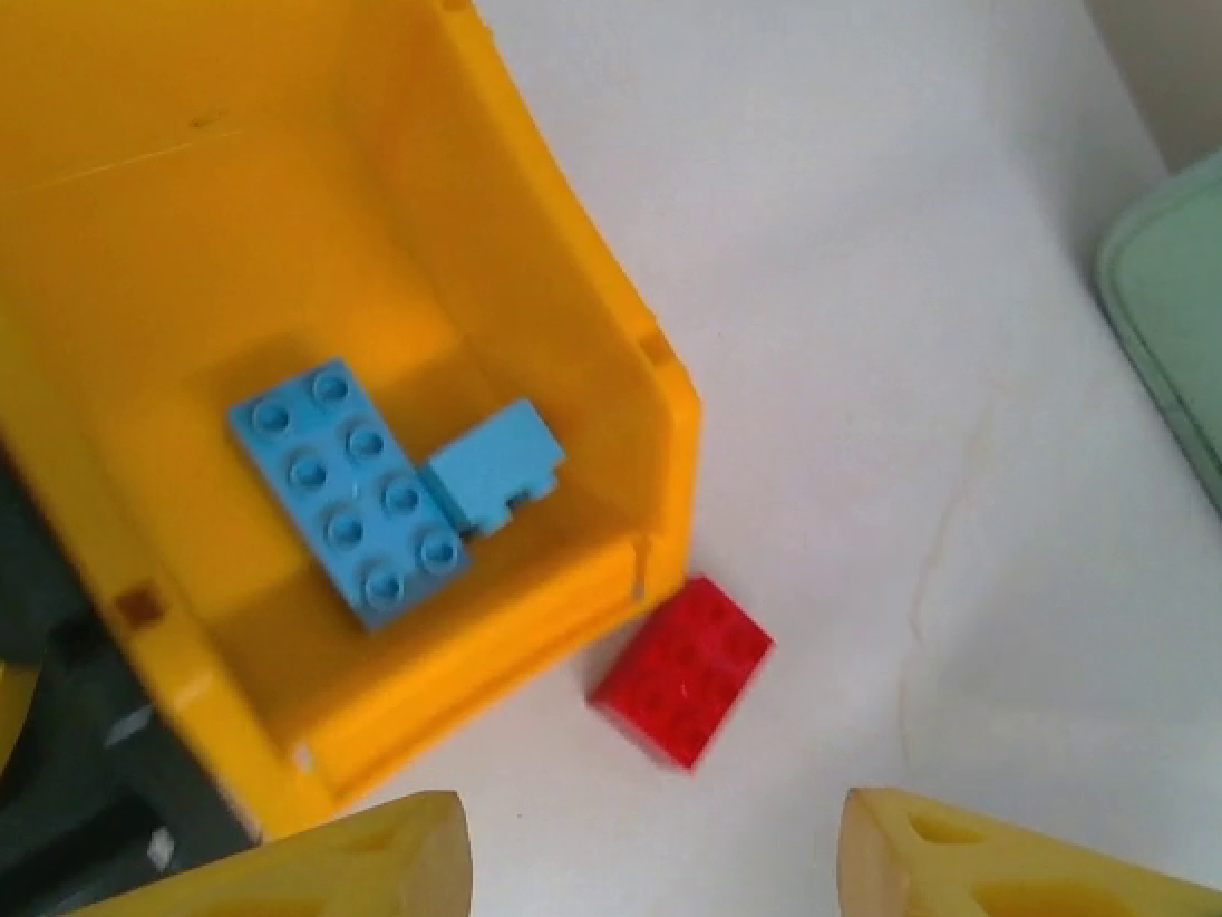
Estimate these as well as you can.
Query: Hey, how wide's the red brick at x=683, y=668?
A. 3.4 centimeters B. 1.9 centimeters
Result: A
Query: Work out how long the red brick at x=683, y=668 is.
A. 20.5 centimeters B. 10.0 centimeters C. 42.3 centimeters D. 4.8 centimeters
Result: D
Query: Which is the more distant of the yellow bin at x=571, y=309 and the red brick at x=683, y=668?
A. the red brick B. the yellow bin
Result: A
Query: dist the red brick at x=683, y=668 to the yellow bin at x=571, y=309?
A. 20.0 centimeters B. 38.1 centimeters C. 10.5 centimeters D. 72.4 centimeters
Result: C
